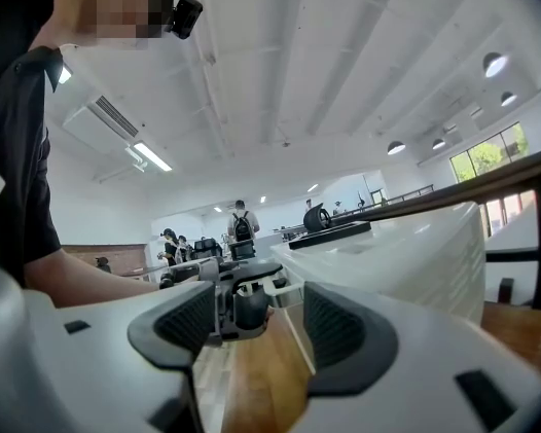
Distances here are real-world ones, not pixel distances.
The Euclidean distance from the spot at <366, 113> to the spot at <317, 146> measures 1.75 metres.
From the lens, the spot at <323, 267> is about 0.15 metres away.
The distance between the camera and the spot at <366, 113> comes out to 3.48 metres.
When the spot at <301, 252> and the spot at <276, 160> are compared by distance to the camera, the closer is the spot at <301, 252>.
